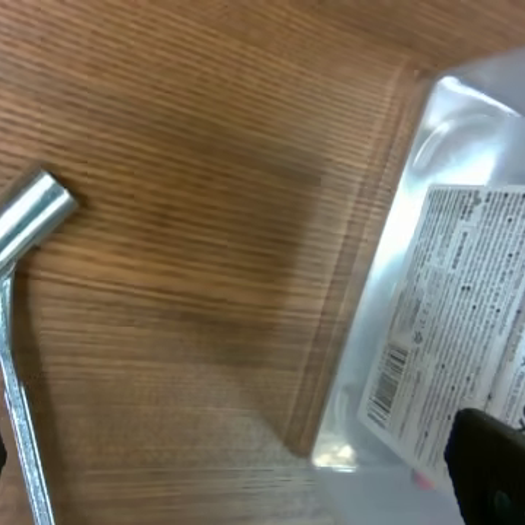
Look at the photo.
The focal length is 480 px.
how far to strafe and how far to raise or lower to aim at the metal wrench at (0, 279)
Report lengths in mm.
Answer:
58 millimeters to the left; 15 millimeters up
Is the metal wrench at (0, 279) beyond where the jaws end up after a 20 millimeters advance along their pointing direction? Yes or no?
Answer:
yes
